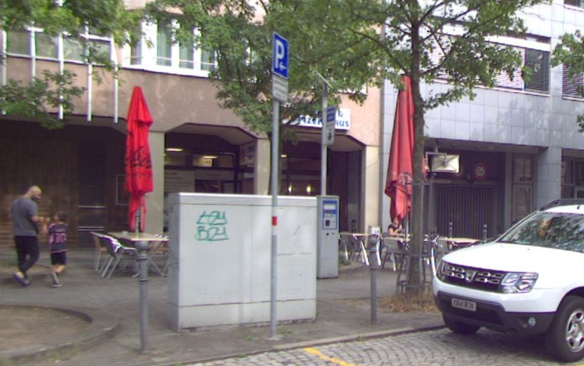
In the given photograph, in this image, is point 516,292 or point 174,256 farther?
point 174,256

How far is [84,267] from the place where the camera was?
48.5ft

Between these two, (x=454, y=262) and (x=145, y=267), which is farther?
(x=454, y=262)

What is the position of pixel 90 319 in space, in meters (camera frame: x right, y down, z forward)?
(-2.33, 1.55, 8.32)

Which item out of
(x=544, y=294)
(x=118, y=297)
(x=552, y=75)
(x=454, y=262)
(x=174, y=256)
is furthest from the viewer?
(x=552, y=75)

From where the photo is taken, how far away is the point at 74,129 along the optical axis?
68.1 feet

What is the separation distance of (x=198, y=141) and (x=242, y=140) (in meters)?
1.37

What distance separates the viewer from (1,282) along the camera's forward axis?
12.2 meters

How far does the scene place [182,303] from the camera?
7.83 meters

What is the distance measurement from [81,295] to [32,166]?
1069cm

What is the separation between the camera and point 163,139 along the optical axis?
71.2 feet

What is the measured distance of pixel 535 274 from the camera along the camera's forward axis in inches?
265

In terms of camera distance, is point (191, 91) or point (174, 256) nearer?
point (174, 256)

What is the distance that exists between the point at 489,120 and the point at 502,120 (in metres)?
0.55

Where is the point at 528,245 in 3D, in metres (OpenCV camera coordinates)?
(2.65, 0.66, 7.42)

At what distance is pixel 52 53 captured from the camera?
1897 centimetres

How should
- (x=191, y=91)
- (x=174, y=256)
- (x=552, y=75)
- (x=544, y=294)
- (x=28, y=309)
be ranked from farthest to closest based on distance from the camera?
(x=552, y=75) → (x=191, y=91) → (x=28, y=309) → (x=174, y=256) → (x=544, y=294)

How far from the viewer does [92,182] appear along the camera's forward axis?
20935 mm

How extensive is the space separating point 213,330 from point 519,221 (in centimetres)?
401

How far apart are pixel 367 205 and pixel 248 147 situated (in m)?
4.11

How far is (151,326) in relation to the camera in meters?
8.09

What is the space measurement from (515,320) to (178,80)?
46.8 ft

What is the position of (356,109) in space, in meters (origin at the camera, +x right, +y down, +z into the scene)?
(2.03, -2.19, 21.39)
